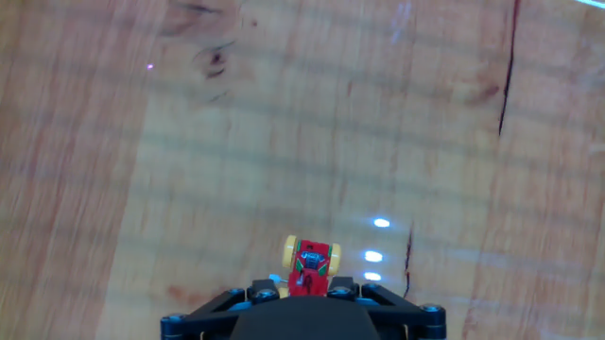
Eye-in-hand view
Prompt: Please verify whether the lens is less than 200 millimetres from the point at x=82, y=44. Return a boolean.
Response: False

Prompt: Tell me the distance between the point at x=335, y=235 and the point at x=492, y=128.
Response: 156 millimetres

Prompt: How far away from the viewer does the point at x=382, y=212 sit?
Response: 337 millimetres

